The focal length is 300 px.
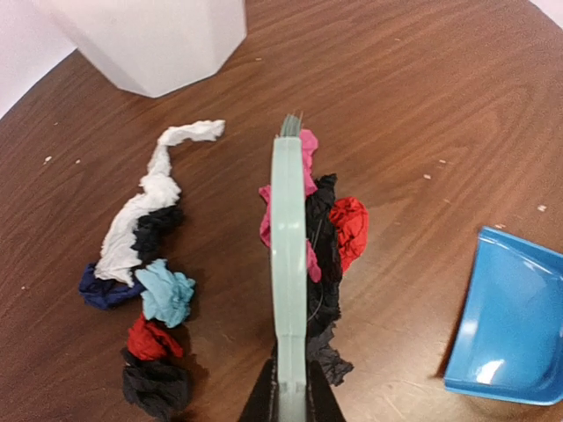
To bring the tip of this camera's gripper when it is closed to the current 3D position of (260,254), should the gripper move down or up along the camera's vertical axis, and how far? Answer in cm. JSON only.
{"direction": "up", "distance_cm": 2.8}

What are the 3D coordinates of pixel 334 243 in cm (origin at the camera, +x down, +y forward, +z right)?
(1.4, 17.0, 2.6)

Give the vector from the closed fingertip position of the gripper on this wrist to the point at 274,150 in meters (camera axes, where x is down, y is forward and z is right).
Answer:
(-0.077, 0.006, -0.006)

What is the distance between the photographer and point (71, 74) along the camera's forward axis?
0.29 meters

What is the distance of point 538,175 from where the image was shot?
0.21m

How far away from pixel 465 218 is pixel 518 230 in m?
0.06

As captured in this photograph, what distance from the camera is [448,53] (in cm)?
25.5

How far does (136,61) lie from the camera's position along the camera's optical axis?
0.664 feet

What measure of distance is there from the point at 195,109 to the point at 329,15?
18.6cm

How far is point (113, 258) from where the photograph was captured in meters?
0.20

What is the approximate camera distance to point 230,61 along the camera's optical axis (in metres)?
0.26

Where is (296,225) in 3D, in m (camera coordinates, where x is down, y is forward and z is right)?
(0.002, 0.083, 0.002)

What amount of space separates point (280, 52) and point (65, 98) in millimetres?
269

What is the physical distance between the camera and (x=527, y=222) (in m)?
0.20

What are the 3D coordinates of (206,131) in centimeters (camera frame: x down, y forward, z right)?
(-7.0, 22.2, -6.6)

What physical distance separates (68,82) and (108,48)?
0.18 meters

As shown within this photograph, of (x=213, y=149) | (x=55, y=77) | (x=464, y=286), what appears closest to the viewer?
(x=464, y=286)

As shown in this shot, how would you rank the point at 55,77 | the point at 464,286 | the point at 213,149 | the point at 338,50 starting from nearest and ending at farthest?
the point at 464,286, the point at 213,149, the point at 338,50, the point at 55,77

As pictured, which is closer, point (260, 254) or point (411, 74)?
point (260, 254)

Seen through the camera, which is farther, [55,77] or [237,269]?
[55,77]

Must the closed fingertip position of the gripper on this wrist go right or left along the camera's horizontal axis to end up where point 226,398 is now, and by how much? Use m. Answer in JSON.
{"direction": "left", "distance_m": 0.046}

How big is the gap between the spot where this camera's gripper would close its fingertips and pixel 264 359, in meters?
0.11

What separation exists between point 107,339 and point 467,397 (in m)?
0.29

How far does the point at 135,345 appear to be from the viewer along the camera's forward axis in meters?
0.17

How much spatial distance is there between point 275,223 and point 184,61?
21.9cm

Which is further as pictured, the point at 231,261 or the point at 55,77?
the point at 55,77

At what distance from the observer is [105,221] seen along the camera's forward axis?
0.23m
